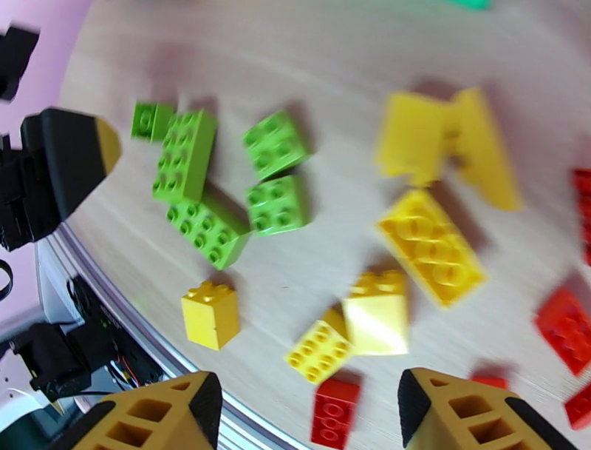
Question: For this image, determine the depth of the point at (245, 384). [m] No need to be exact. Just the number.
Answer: 0.26

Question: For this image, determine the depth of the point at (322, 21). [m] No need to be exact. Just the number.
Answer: 0.17

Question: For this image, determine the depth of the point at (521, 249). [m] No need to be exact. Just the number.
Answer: 0.15

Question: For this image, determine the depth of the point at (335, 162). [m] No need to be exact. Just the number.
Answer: 0.19

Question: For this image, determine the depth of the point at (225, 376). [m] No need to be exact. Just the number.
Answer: 0.27

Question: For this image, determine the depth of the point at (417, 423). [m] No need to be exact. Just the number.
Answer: 0.07

